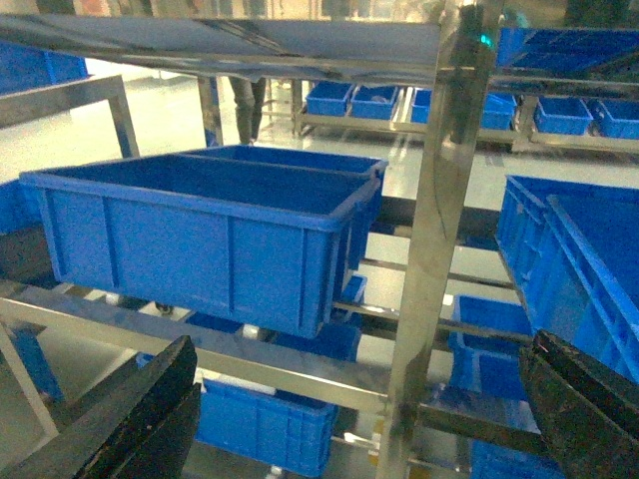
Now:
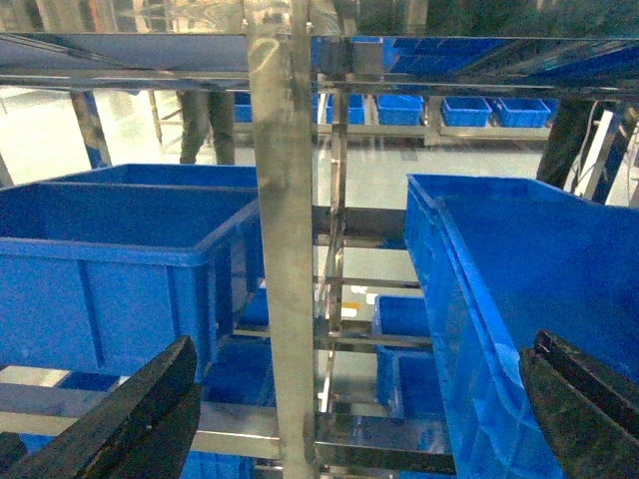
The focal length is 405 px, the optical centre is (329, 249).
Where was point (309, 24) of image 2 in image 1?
[501, 17]
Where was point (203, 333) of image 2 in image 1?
[322, 296]
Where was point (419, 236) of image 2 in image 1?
[518, 235]
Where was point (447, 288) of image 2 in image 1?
[559, 282]
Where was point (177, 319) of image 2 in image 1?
[303, 279]
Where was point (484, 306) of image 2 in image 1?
[613, 294]
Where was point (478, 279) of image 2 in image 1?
[603, 271]
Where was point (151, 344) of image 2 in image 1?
[276, 298]
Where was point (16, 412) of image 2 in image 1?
[163, 340]
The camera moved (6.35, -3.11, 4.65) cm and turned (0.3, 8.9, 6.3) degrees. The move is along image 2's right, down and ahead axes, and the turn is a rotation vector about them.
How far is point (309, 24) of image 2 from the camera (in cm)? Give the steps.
Same point in image 1: (501, 17)
Lens distortion: small
Without the rotation = (501, 17) rotated by (-0.3, -8.9, -6.3) degrees = (406, 17)
Disparity in x = 406 - 309 = 97 px
Pixels from centre = 406 - 329 = 77 px
Depth = (focal length * move right - pixels from centre * move ahead) / disparity = (405 * 6.35 - 77 * 4.65) / 97 = (2571.75 - 358.05) / 97 = 2213.7 / 97 = 22.8 cm
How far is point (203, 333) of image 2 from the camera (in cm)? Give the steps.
Same point in image 1: (322, 296)
Lens distortion: small
Without the rotation = (322, 296) rotated by (-0.3, -8.9, -6.3) degrees = (264, 303)
Disparity in x = 264 - 203 = 61 px
Pixels from centre = 264 - 329 = -65 px
Depth = (focal length * move right - pixels from centre * move ahead) / disparity = (405 * 6.35 - (-65) * 4.65) / 61 = (2571.75 - (-302.25)) / 61 = 2874 / 61 = 47.1 cm
